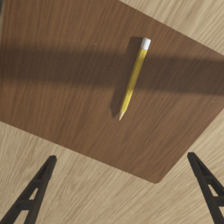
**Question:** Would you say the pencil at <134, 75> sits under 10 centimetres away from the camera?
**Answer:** No

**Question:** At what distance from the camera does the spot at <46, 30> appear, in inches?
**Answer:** About 11.5 inches

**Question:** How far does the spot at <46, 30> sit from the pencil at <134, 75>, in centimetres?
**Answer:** About 14.6 centimetres

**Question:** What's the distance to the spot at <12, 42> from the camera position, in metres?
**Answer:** About 0.307 metres

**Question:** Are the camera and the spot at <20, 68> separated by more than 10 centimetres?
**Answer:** Yes

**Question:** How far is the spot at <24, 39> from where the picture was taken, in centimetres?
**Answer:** About 30.3 centimetres

